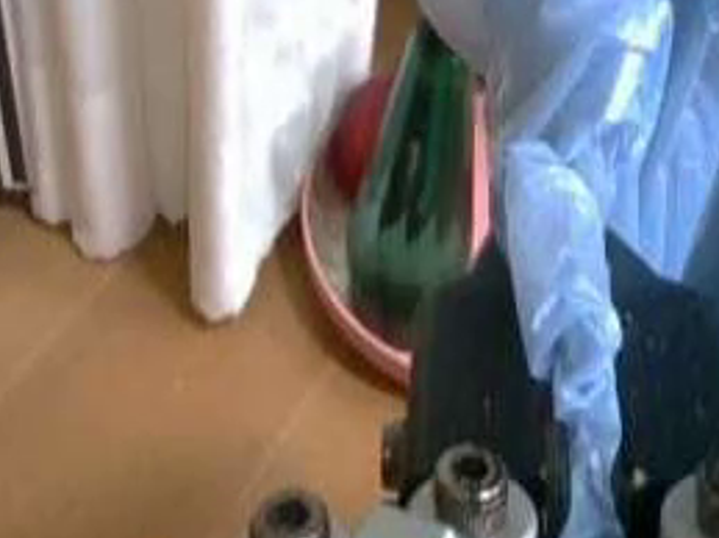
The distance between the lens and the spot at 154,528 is 0.50 m.
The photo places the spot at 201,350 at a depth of 0.56 m.
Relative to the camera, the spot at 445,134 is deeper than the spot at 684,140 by 0.37 m.
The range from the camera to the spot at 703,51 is 0.12 m.
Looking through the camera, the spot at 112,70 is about 0.52 m away.
